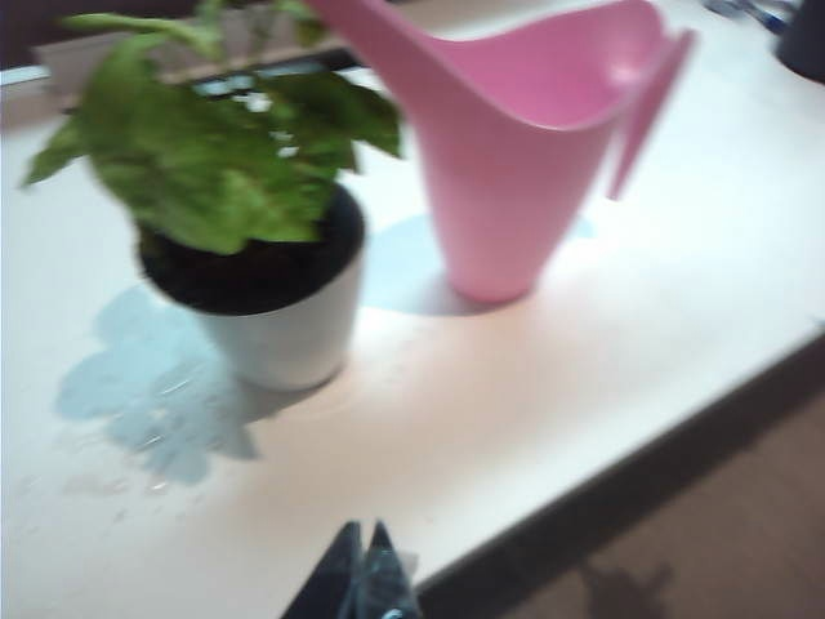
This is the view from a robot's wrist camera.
How far forward is the watering can located at (520, 183), measured from the fingertips along where the gripper points?
290 millimetres.
What side-to-side motion aligns the claw with the watering can located at (520, 183)?
Right 66 millimetres.
